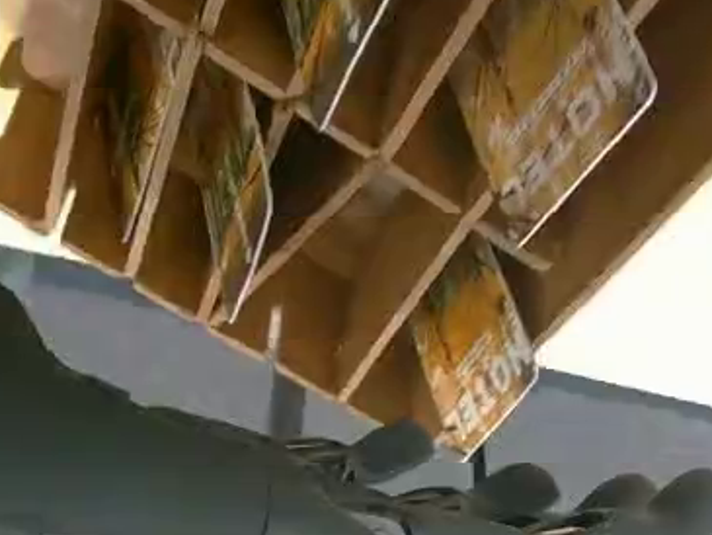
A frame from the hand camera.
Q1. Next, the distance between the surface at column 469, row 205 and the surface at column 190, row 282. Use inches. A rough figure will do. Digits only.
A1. 5

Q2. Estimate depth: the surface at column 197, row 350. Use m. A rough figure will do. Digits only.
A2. 1.90

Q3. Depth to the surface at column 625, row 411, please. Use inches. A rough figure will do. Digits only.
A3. 81

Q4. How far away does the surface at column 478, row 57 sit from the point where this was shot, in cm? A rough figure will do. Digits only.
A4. 21

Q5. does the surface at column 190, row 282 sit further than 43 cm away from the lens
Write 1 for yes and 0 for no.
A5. 0

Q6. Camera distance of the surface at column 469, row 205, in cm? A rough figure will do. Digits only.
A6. 21

